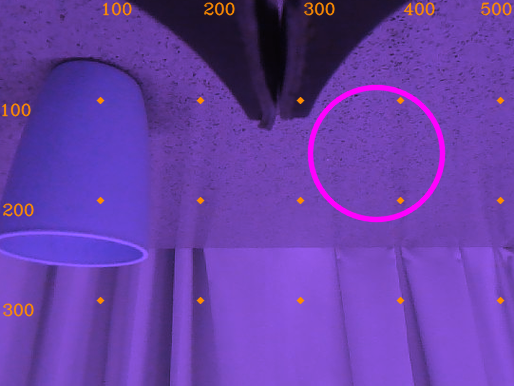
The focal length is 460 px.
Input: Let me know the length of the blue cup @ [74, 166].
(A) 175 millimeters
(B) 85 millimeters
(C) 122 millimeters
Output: C
